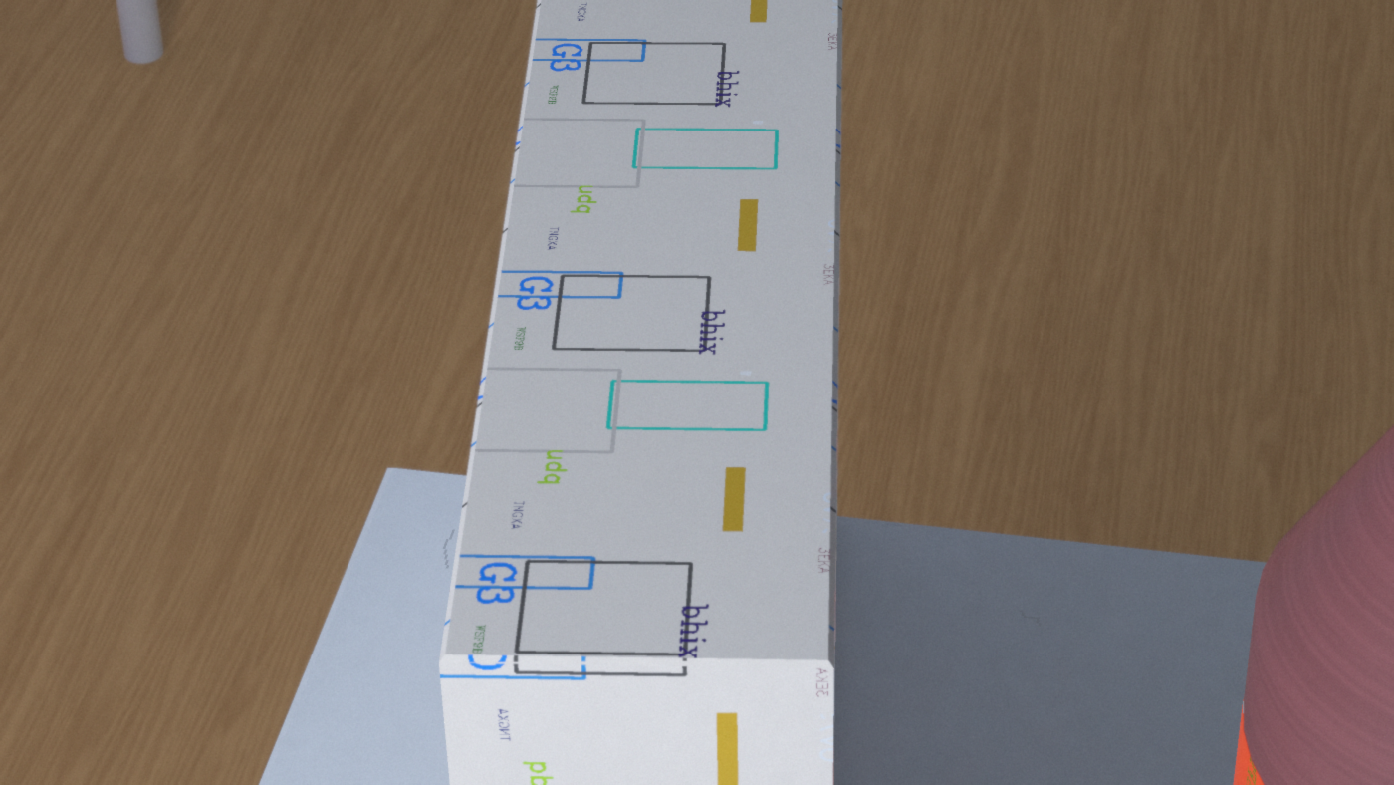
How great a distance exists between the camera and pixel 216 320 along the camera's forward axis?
2.15 m

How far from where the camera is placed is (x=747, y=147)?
21.33 inches

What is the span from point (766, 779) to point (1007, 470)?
1571 mm

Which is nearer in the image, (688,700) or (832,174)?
(688,700)

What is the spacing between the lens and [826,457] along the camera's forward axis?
47.9 centimetres

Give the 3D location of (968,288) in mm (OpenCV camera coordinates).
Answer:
(176, -68, 2166)

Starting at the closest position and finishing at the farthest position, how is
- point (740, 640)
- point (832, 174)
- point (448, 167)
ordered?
point (740, 640) < point (832, 174) < point (448, 167)

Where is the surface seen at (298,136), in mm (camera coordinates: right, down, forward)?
(-277, -178, 2318)

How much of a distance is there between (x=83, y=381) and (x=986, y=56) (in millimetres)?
697

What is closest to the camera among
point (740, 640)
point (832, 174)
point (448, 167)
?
point (740, 640)

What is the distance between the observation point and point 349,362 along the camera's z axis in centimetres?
211.6

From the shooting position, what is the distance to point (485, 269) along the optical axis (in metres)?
2.19

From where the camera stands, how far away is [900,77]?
2364 mm

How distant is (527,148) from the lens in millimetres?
543

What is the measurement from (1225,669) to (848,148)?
164.2 centimetres

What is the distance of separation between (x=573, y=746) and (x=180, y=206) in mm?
1836

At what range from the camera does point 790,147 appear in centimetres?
54.1

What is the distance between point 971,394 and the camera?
207.9 cm

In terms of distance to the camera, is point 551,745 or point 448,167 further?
point 448,167

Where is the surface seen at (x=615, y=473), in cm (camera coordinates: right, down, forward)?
(-1.2, 1.2, 47.7)

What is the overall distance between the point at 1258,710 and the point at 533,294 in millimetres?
127

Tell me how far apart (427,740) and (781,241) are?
176 mm
